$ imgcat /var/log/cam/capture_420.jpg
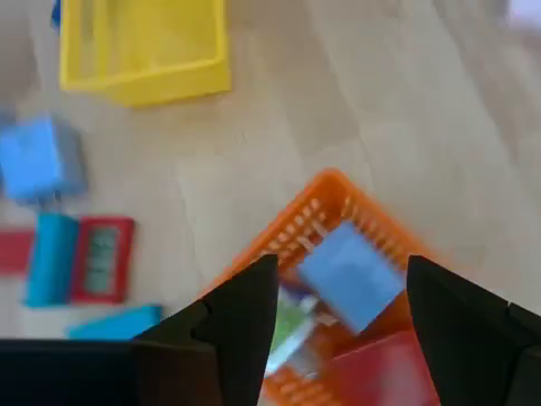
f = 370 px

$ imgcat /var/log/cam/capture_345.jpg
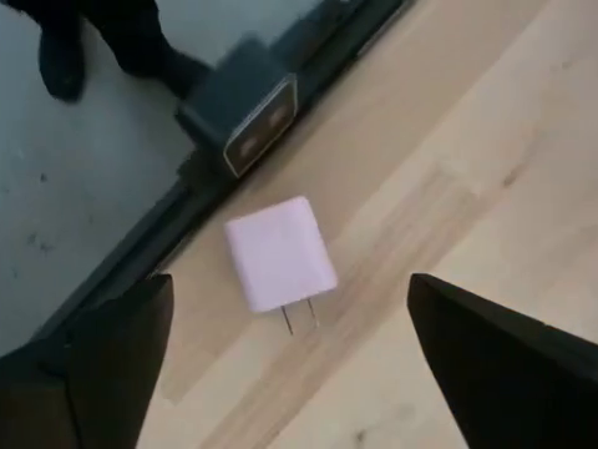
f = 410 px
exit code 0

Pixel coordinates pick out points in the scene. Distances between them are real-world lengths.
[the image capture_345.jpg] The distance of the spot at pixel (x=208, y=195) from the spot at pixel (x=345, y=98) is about 0.086 meters.
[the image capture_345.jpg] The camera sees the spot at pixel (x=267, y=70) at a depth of 0.153 meters.
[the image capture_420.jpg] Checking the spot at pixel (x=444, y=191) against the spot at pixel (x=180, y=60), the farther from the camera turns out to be the spot at pixel (x=180, y=60).
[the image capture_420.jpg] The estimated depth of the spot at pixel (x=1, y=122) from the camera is 0.312 meters.
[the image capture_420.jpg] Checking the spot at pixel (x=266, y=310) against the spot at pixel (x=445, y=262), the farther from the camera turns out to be the spot at pixel (x=445, y=262).
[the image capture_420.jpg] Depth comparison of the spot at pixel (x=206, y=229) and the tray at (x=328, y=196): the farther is the spot at pixel (x=206, y=229).
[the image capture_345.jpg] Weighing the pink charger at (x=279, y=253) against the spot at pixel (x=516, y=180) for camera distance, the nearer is the pink charger at (x=279, y=253).
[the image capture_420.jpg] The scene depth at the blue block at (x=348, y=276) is 0.220 meters.
